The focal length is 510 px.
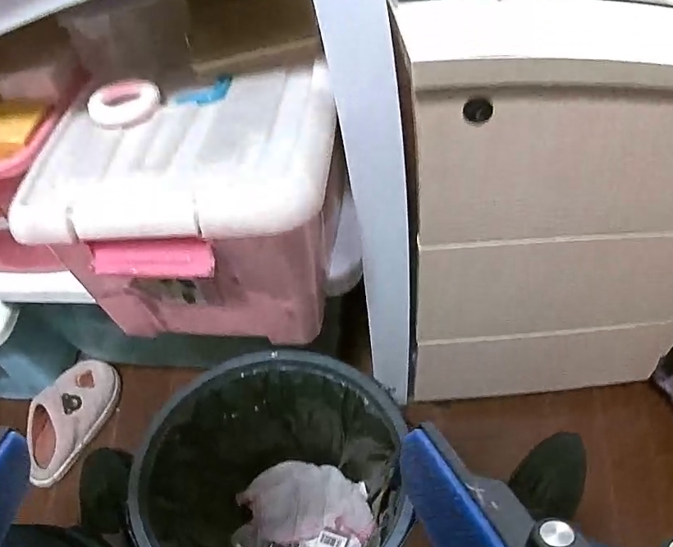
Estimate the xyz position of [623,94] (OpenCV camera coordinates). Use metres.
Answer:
(0.226, -0.133, 0.324)

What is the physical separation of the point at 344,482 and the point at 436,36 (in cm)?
53.6

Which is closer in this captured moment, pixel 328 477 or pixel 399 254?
pixel 399 254

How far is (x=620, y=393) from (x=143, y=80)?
0.817 m

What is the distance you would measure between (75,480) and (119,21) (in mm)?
725

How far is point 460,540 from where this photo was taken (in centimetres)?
8.8

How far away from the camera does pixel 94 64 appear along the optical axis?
478 millimetres

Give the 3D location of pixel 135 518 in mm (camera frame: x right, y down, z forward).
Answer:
(-177, 229, 403)

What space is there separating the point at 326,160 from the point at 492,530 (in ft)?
1.038

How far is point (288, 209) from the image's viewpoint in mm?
330

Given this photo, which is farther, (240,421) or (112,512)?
(112,512)

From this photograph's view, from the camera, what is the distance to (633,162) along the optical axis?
14.83 inches

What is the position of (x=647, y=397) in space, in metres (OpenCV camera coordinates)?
(0.540, 0.192, 0.725)

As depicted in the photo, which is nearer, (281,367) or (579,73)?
(579,73)

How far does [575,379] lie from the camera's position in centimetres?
69.5

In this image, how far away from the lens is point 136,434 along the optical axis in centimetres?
78.7

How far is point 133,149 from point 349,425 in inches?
14.46

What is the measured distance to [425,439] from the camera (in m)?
0.109

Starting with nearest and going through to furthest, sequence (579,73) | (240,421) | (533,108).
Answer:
(579,73) < (533,108) < (240,421)

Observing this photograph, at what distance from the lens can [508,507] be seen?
86mm

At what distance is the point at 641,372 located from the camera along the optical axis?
2.236 ft

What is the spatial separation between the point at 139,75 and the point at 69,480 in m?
0.677

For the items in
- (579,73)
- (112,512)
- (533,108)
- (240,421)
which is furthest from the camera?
(112,512)
